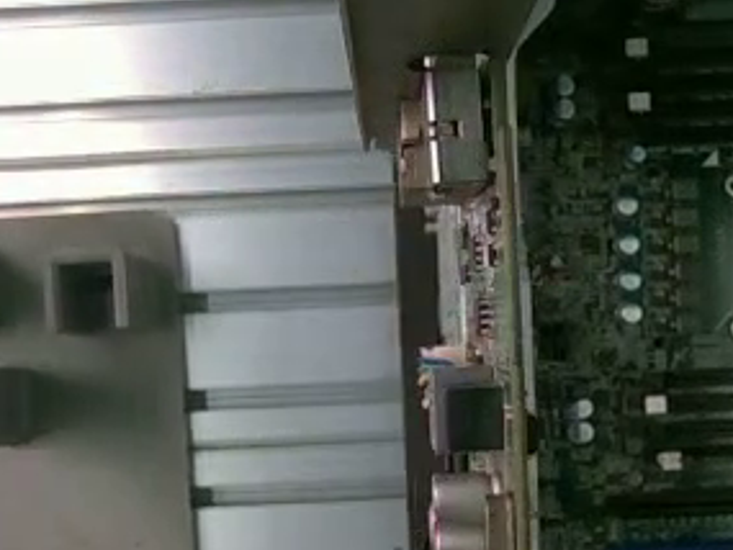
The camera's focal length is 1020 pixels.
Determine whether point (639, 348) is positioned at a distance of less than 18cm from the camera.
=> No.
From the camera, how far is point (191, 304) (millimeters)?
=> 420mm.
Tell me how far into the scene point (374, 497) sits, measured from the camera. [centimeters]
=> 40.8cm.
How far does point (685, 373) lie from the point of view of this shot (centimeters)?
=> 38.9cm.
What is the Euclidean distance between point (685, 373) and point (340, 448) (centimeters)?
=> 14.1cm.
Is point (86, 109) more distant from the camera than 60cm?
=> No.
